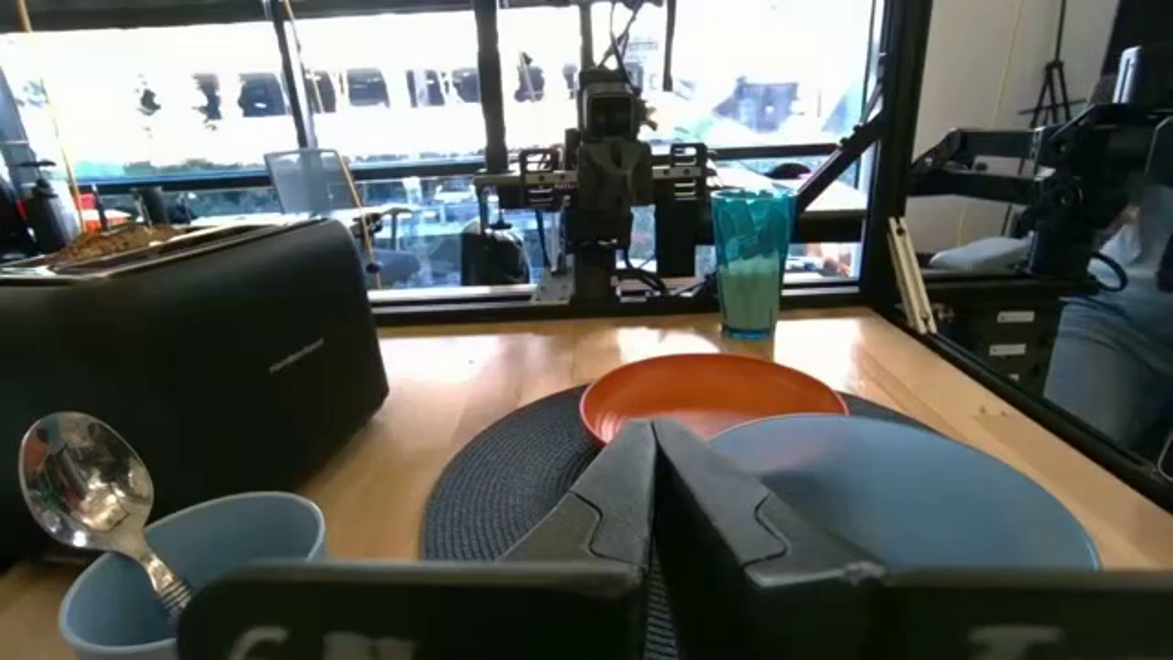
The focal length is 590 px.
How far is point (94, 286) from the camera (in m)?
0.297
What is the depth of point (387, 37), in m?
3.135
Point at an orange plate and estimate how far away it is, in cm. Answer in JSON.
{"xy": [706, 398], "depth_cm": 51.6}
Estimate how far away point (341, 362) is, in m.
0.457
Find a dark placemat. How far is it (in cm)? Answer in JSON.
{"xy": [490, 481], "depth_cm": 41.0}
